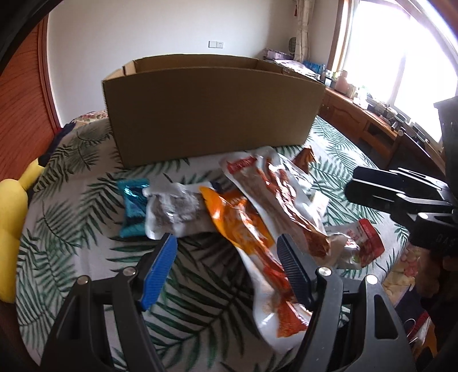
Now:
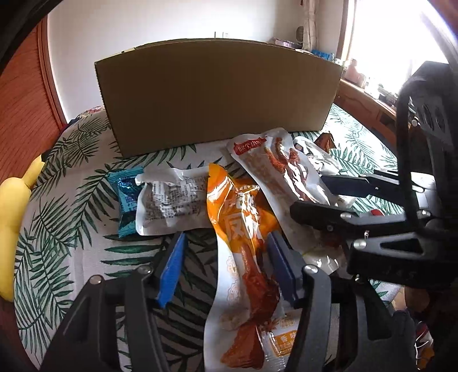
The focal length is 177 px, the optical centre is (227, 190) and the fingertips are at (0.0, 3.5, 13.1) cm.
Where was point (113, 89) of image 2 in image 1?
[119, 108]
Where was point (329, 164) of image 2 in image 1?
[303, 179]
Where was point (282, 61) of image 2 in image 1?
[269, 85]
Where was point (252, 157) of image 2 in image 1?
[245, 177]
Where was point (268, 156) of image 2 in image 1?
[261, 177]
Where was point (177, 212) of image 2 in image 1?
[183, 219]
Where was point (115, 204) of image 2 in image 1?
[118, 209]
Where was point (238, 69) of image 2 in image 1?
[230, 93]
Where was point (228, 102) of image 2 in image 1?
[220, 121]
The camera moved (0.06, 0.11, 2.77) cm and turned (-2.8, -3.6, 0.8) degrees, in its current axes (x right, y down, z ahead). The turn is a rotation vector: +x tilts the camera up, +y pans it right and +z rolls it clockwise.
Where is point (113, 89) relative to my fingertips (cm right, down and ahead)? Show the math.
Same point in image 1: (119, 108)
Lens distortion: too large to triangulate
Estimated depth ≈ 11.7 cm
Right of the camera ≈ -10.6 cm
Down from the camera ≈ -9.3 cm
Offset = (right, down, depth) − fingertips = (-10.6, -9.3, 11.7) − (0.0, 3.5, 13.1) = (-10.6, -12.8, -1.4) cm
Between the fingers? no
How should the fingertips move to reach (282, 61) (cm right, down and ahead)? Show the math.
Same point in image 1: (269, 85)
Lens distortion: too large to triangulate
Estimated depth ≈ 14.4 cm
Right of the camera ≈ 5.8 cm
Down from the camera ≈ -13.7 cm
Offset = (right, down, depth) − fingertips = (5.8, -13.7, 14.4) − (0.0, 3.5, 13.1) = (5.8, -17.2, 1.3) cm
Between the fingers? no
